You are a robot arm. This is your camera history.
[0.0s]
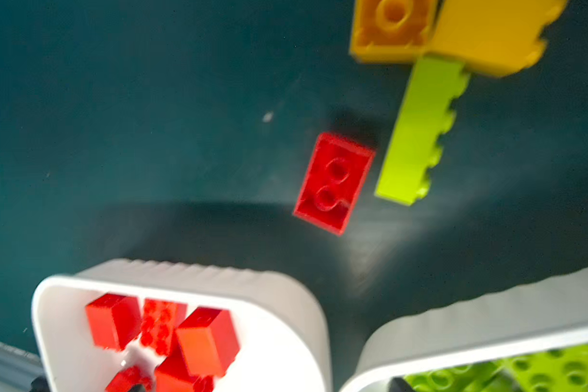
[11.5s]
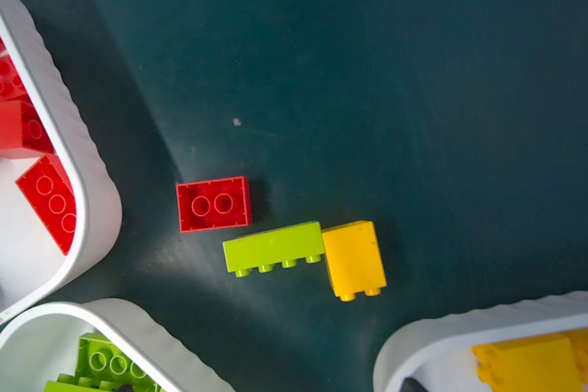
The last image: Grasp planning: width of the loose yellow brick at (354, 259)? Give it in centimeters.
about 3.2 cm
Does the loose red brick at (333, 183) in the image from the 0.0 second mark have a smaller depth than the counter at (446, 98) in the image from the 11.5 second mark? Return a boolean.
true
